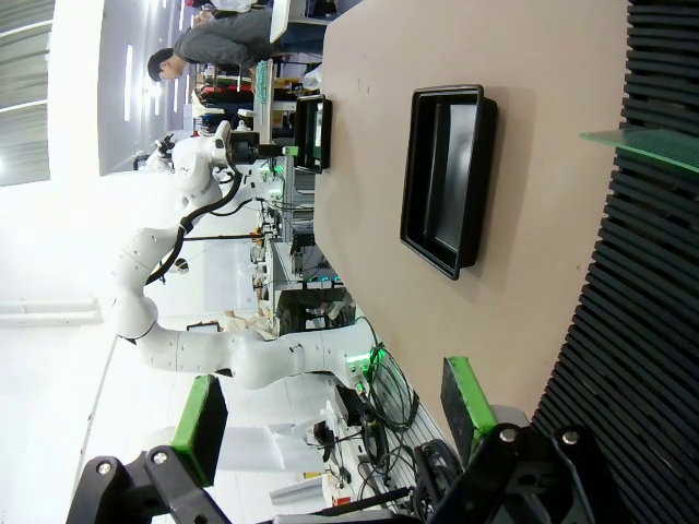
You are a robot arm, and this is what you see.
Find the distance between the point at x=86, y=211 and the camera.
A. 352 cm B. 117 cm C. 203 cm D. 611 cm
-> A
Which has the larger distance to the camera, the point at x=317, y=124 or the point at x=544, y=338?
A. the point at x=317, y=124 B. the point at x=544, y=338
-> A
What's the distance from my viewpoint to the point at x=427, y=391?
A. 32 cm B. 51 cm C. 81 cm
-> B
